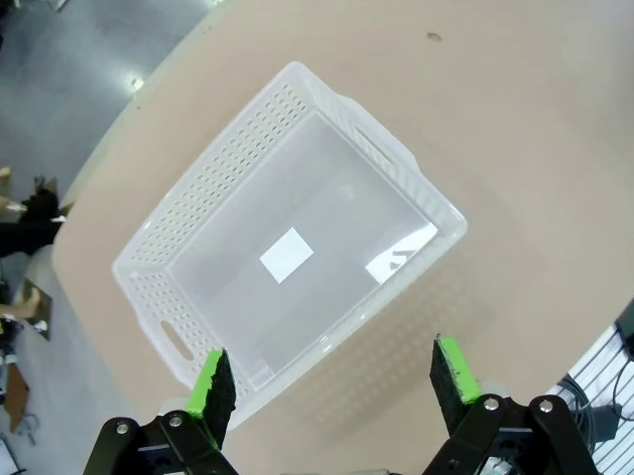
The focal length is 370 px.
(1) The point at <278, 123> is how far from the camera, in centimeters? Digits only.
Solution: 38.3
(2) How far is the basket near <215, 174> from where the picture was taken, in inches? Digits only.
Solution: 14.8
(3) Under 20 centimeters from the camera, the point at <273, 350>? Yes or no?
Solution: No
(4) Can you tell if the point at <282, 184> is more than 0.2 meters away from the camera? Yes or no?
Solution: Yes
